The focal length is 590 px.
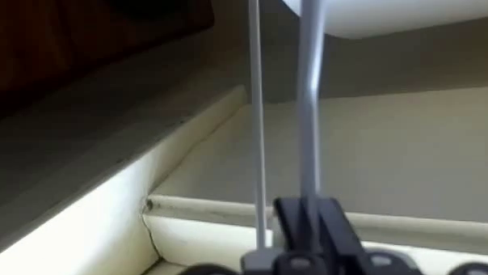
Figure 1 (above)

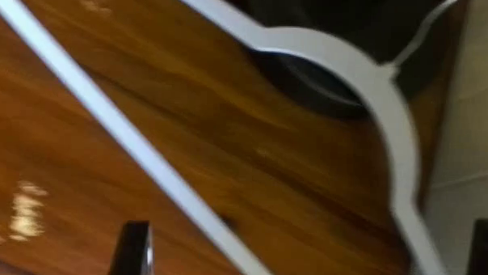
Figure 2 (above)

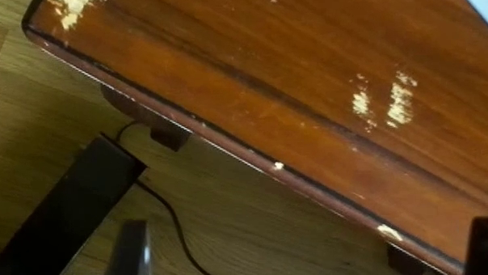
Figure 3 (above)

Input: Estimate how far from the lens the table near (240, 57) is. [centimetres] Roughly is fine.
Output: 32 centimetres
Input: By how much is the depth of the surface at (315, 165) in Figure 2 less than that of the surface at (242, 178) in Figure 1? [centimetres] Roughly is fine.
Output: 8 centimetres
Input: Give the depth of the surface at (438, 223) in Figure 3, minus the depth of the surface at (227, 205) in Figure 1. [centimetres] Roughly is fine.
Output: -11 centimetres
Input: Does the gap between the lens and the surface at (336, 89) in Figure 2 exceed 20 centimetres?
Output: yes
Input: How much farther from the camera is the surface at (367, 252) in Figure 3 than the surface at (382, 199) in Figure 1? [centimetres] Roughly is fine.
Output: 46 centimetres
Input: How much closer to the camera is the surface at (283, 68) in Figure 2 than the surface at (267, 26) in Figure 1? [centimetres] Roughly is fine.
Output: 51 centimetres
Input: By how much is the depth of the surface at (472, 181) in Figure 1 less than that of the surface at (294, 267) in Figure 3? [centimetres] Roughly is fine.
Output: 47 centimetres
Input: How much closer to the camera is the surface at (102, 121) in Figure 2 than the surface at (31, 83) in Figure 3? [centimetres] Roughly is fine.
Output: 52 centimetres
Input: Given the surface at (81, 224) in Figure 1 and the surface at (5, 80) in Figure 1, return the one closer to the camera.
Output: the surface at (81, 224) in Figure 1
